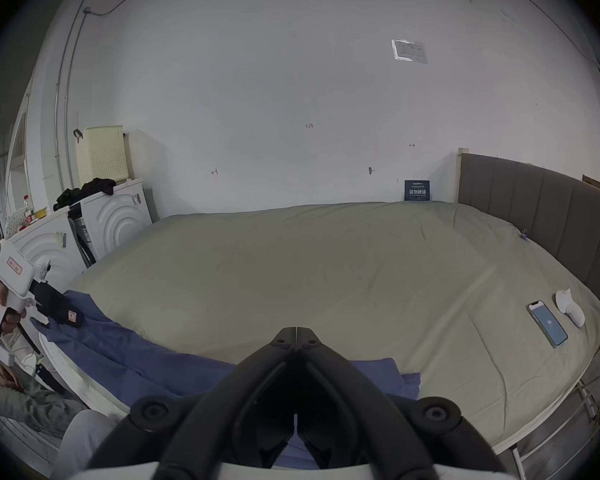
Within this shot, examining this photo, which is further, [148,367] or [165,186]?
[165,186]

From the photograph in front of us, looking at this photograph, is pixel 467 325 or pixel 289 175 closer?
pixel 467 325

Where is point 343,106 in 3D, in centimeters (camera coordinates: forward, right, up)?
(97.6, 24.7, 75.3)

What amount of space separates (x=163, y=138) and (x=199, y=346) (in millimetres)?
1477

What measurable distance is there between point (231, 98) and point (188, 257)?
38.83 inches

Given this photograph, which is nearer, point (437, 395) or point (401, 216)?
point (437, 395)

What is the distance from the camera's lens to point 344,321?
363 millimetres

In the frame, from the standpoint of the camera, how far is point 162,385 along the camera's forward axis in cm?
21.1

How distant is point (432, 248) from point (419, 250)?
0.150ft

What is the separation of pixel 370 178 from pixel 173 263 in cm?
109.3

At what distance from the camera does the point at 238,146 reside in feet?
3.721

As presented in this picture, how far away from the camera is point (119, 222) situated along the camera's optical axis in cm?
97.1

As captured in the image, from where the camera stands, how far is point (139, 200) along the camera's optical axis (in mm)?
1156

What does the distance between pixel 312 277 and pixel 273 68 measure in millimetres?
1186

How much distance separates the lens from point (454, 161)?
0.995m

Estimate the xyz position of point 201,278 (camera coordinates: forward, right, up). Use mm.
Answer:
(531, -281, -110)

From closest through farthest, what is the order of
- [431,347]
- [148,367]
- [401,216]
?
[148,367] → [431,347] → [401,216]

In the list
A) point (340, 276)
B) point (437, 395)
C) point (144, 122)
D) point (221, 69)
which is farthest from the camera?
point (144, 122)

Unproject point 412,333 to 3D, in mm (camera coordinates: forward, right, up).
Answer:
(307, 203, -168)

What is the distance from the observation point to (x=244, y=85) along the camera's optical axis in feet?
3.187

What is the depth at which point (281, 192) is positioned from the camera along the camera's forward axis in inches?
48.23

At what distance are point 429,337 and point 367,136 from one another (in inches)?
42.35

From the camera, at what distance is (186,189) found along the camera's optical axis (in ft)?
4.223
